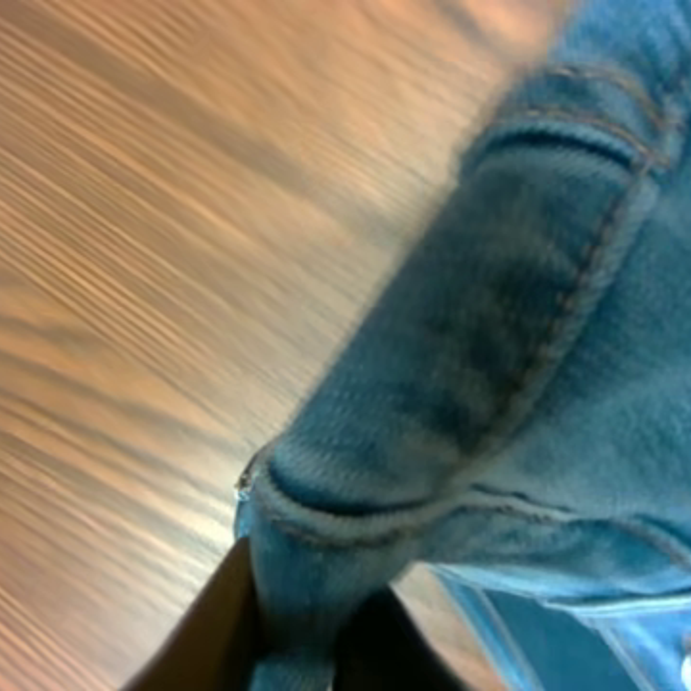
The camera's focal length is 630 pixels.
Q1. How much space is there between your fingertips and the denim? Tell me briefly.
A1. Right now, the denim is 130 millimetres from the gripper tips.

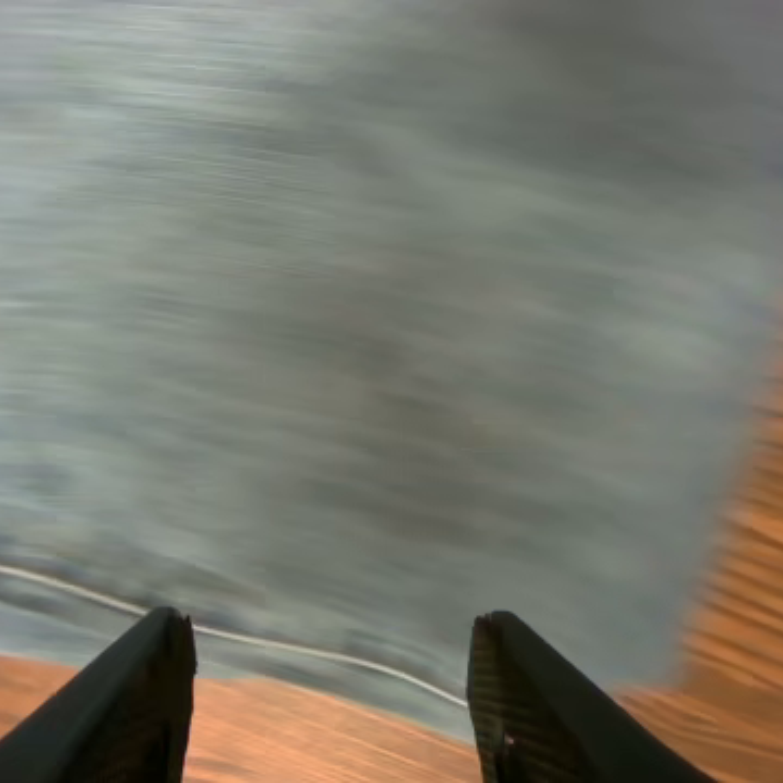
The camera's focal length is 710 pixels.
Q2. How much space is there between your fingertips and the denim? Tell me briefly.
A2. Right now, the denim is 128 millimetres from the gripper tips.

